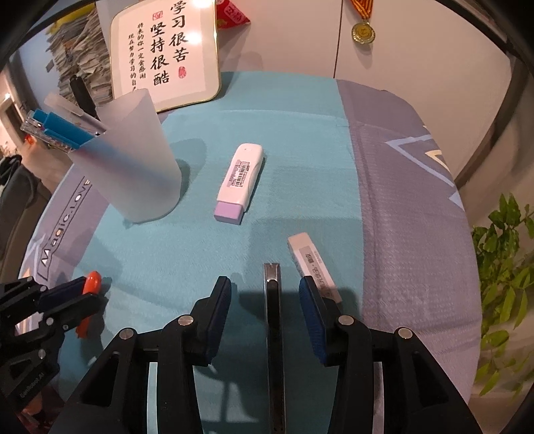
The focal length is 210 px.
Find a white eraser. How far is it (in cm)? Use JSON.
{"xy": [313, 265], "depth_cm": 12.9}
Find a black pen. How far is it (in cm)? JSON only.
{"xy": [274, 320], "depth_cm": 11.8}
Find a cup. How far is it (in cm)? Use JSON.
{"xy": [130, 160], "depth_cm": 10.8}
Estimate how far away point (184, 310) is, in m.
0.124
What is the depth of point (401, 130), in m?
0.221
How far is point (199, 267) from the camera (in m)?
0.140
